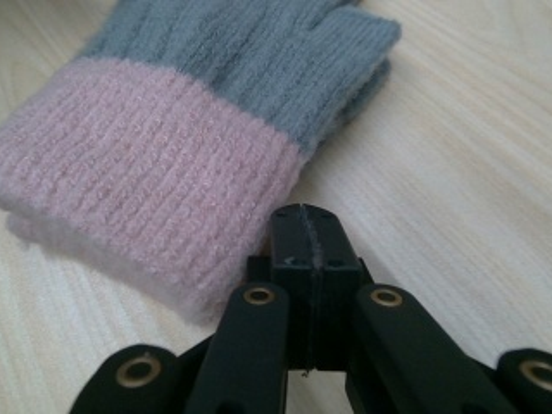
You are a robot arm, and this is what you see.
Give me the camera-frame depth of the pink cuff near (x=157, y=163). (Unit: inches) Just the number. 4.3
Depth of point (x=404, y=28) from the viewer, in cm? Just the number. 15.6
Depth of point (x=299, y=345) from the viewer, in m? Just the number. 0.076
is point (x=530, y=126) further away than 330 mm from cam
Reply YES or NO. NO
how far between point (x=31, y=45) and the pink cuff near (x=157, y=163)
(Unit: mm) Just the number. 111
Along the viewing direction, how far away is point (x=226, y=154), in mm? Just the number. 115
